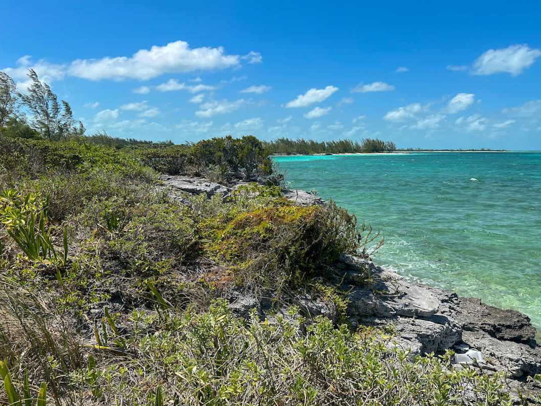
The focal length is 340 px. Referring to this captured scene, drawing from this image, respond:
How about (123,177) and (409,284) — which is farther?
(123,177)

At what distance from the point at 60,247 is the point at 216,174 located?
8410 millimetres

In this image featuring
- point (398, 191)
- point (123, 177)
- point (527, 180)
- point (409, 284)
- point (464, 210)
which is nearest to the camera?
point (409, 284)

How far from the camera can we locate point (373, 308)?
395cm

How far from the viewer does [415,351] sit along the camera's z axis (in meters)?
3.38

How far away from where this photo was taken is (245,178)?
14086 millimetres

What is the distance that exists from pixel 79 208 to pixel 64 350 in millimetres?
2627

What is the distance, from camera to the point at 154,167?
12635 mm

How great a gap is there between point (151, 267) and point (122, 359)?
1.11 meters

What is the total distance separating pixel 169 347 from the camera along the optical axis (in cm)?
229

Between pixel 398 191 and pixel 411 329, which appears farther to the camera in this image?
pixel 398 191

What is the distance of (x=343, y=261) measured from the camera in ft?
14.6

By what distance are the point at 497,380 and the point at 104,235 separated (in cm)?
394

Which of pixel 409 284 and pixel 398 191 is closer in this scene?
pixel 409 284

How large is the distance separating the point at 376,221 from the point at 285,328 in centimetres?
947

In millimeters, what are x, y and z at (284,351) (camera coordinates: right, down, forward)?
(87, 940, 2158)

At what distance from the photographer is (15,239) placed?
326 cm

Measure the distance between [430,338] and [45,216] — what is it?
15.4 ft

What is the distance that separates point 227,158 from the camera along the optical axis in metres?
14.2

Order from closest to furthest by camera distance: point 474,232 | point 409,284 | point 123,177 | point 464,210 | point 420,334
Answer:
point 420,334
point 409,284
point 123,177
point 474,232
point 464,210

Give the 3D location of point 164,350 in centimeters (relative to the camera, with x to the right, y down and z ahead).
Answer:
(-73, 101, 233)

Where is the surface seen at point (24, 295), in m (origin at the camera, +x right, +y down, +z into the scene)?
(-1.91, 0.72, 2.65)

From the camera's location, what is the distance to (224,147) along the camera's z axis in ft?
46.1
